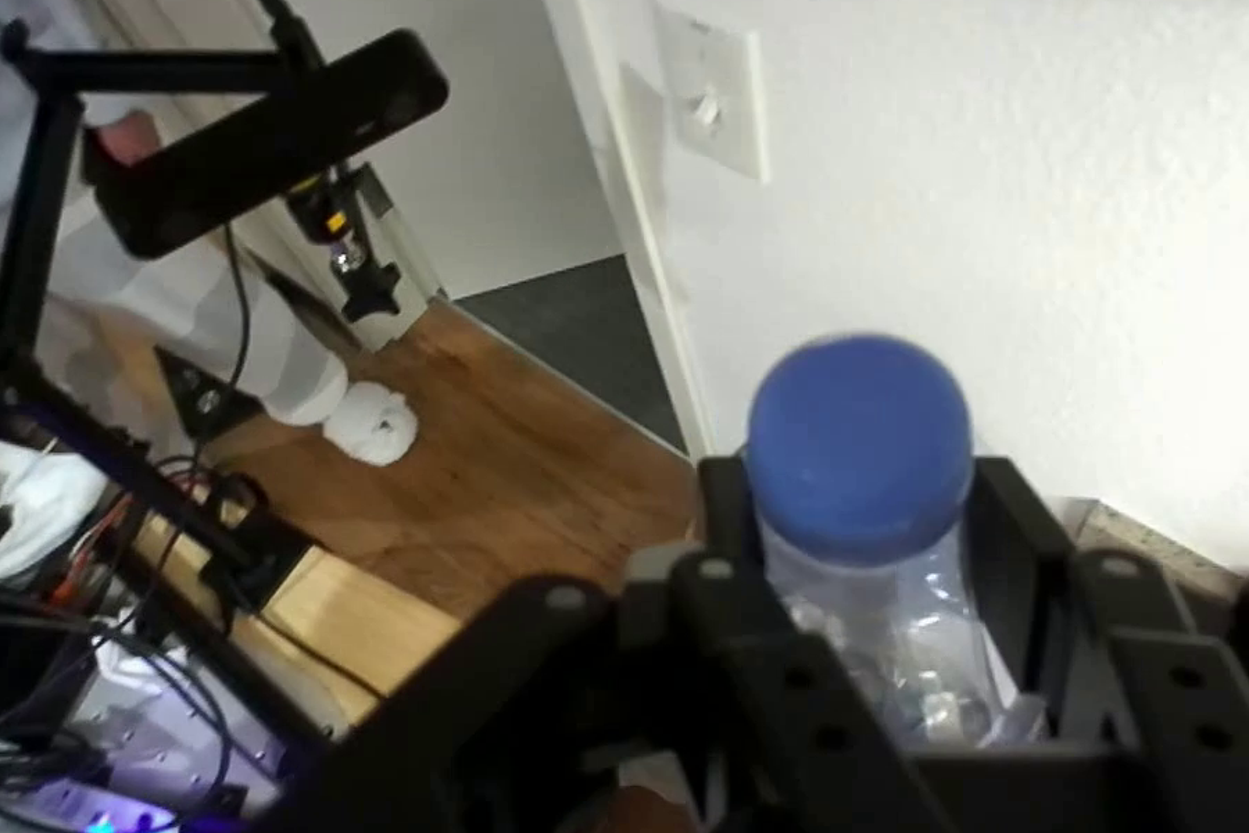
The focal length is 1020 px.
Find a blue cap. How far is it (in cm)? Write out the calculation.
Position in the image: (862, 415)
Opposite edges: (859, 336), (859, 565)
Size in pixels = 565 - 336 = 229 px
Physical size ~ 3.5 cm
Distance = focal length * physical size / size in pixels = 1020 * 3.5 / 229 = 15.6 cm
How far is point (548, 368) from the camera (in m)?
2.021
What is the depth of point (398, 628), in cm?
90.2
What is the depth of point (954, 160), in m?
0.531
